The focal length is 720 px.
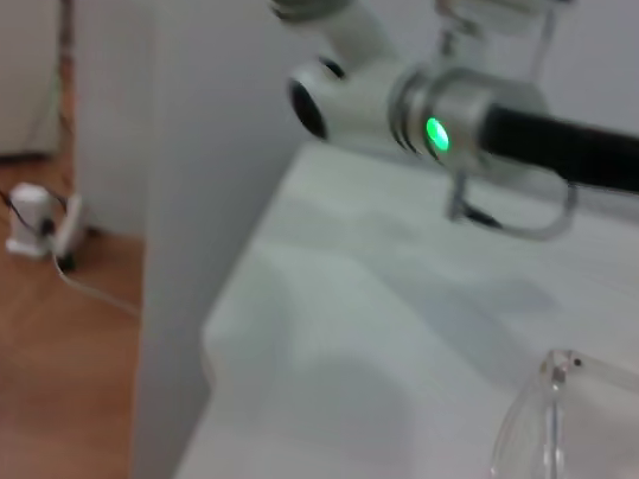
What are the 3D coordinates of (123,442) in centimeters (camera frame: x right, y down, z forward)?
(-35.5, 37.0, 133.4)

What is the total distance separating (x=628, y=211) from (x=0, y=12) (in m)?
1.84

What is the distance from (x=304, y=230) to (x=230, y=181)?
218 millimetres

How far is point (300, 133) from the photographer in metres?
0.76

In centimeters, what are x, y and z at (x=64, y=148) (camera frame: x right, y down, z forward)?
(-80.8, -28.8, 233.2)

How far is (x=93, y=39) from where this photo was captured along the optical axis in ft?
5.21

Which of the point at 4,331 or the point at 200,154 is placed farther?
the point at 4,331

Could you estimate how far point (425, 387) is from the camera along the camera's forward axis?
0.46 metres

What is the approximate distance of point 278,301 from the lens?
19.95 inches

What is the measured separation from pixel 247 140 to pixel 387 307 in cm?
31.8

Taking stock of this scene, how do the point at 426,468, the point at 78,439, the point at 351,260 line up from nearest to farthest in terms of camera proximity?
1. the point at 426,468
2. the point at 351,260
3. the point at 78,439

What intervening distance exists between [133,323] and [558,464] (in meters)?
1.33

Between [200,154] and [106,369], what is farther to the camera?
[106,369]

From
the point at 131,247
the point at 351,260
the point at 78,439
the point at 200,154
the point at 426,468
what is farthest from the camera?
the point at 131,247

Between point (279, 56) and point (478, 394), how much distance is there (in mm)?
412

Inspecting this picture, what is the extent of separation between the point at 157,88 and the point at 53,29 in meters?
1.57

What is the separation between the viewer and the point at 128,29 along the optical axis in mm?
1561

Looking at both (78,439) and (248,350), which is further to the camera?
(78,439)

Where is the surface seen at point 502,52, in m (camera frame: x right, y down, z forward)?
(0.177, -0.181, 0.691)

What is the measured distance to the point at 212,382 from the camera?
429 millimetres

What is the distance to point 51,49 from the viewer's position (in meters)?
2.17

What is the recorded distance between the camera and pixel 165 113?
0.77 metres

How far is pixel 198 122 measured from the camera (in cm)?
77.3
